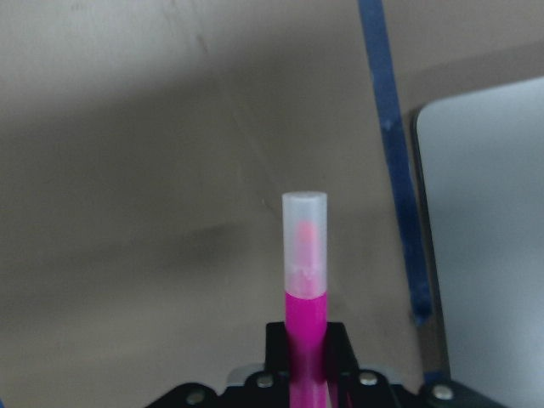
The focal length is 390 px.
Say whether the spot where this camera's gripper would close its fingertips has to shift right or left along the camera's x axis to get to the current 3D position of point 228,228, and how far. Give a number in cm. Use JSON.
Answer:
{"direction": "left", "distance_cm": 3.5}

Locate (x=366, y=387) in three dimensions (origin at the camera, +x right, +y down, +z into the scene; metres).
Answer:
(0.025, 0.051, 0.109)

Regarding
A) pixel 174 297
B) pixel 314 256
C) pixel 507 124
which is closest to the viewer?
pixel 314 256

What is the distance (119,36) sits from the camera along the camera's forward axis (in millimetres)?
176

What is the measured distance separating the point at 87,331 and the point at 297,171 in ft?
0.465

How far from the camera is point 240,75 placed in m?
0.179

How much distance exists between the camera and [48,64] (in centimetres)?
18.0

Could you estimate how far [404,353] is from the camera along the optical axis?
0.684ft

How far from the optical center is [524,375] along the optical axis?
204mm

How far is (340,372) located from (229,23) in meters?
0.148

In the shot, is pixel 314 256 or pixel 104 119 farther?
pixel 104 119

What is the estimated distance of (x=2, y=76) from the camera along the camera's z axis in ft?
0.595

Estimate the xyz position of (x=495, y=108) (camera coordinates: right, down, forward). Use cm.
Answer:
(9.7, -4.2, 17.4)

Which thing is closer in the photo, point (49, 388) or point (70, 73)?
point (70, 73)

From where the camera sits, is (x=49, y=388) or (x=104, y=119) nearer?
(x=104, y=119)

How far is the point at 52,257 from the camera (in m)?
0.201

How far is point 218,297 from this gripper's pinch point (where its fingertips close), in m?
0.060

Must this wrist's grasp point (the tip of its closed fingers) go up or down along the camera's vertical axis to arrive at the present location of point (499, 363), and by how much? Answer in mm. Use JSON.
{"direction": "down", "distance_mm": 24}

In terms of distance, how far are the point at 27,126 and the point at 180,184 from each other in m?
0.077

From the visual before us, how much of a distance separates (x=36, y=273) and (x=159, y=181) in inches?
3.27

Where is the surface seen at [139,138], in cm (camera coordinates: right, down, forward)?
(-6.4, -3.0, 18.6)

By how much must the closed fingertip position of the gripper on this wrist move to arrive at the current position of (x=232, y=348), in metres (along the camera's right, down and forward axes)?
(-0.035, 0.019, 0.050)

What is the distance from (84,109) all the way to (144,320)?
4.36 inches

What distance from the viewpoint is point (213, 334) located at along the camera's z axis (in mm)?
208

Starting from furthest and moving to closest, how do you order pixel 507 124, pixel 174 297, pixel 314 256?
1. pixel 174 297
2. pixel 507 124
3. pixel 314 256

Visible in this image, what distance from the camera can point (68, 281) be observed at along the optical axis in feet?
0.669

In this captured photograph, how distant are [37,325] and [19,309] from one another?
0.50 inches
